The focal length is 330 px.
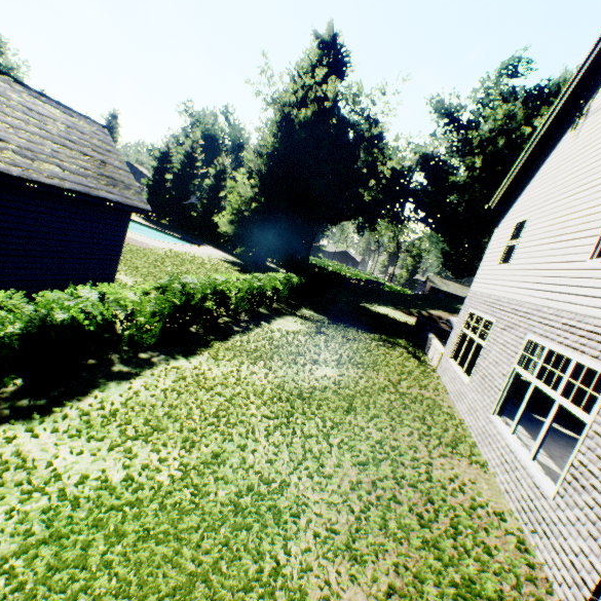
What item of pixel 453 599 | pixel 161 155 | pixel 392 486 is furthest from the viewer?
pixel 161 155

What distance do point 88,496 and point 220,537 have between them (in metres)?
1.69

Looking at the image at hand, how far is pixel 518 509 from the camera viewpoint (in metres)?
5.64

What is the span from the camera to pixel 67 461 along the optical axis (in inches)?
176

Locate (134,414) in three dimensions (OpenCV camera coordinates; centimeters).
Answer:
(-292, 199, 575)

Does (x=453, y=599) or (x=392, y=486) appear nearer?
(x=453, y=599)

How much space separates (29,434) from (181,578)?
3.23m

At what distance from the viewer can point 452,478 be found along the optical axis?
586 centimetres

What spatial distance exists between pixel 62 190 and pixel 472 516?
11.1m

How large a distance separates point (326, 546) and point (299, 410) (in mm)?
3184

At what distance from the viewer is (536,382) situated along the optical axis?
641cm

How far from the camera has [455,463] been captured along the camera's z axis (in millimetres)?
6686

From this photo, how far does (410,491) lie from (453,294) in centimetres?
7131

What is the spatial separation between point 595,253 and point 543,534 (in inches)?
189

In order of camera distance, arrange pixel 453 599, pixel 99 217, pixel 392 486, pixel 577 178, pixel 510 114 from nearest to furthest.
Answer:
pixel 453 599, pixel 392 486, pixel 577 178, pixel 99 217, pixel 510 114

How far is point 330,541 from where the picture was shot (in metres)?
4.25

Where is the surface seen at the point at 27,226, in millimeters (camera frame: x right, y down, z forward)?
(-6799, -1845, 7936)

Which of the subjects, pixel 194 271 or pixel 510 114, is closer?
pixel 194 271

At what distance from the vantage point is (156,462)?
4864mm

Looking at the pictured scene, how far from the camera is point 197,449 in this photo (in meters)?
5.31

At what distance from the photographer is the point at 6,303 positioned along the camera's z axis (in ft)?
19.0

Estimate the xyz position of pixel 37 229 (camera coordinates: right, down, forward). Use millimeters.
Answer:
(-6750, -1825, 8196)
